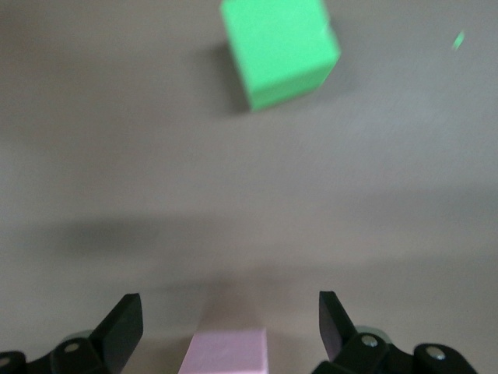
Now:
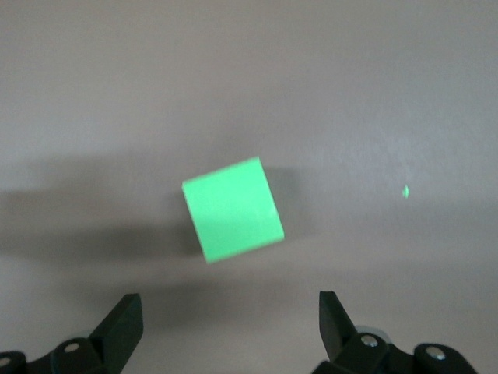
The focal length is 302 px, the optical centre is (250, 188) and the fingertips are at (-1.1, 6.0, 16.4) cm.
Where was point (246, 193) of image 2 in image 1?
[295, 8]
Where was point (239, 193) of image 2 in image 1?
[287, 8]
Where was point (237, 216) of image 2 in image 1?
[286, 36]
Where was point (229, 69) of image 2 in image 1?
out of view
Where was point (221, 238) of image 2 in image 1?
[268, 61]
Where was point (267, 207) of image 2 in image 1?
[318, 26]
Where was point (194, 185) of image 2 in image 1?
[236, 3]
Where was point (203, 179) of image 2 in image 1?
out of view
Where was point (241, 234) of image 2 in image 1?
[290, 56]
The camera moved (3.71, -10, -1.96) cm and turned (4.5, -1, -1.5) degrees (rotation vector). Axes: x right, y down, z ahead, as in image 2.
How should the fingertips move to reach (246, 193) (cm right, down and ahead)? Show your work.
Same point in image 1: (295, 8)
Lens distortion: small
Without the rotation = (295, 8) rotated by (-4.5, 1, 1.5) degrees = (303, 40)
Shift in y = 40 - 193 = -153 px
Pixels from centre = 40 - 188 = -148 px
Depth = (focal length * move down - pixels from centre * move ahead) / shift = (302 * (-10) - (-148) * (-1.96)) / (-153) = (-3020 - 290.08) / (-153) = -3310.08 / (-153) = 21.6 cm
Right of the camera = (x - centre x) * depth / focal length = (246 - 250) * 21.6 / 302 = -0.3 cm
Down from the camera = (y - centre y) * depth / focal length = (193 - 188) * 21.6 / 302 = 0.4 cm
From the fingertips = (right, down, depth) - fingertips = (-0.3, 0.4, 21.6) - (-1.1, 6.0, 16.4) = (0.8, -5.6, 5.2) cm
If I closed now, would that point be between the fingertips? no
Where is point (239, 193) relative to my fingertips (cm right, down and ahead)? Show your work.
Same point in image 1: (287, 8)
Lens distortion: small
Without the rotation = (287, 8) rotated by (-4.5, 1, 1.5) degrees = (295, 39)
Shift in y = 39 - 193 = -154 px
Pixels from centre = 39 - 188 = -149 px
Depth = (focal length * move down - pixels from centre * move ahead) / shift = (302 * (-10) - (-149) * (-1.96)) / (-154) = (-3020 - 292.04) / (-154) = -3312.04 / (-154) = 21.5 cm
Right of the camera = (x - centre x) * depth / focal length = (239 - 250) * 21.5 / 302 = -0.8 cm
Down from the camera = (y - centre y) * depth / focal length = (193 - 188) * 21.5 / 302 = 0.4 cm
From the fingertips = (right, down, depth) - fingertips = (-0.8, 0.4, 21.5) - (-1.1, 6.0, 16.4) = (0.3, -5.6, 5.1) cm
If I closed now, would that point be between the fingertips? no
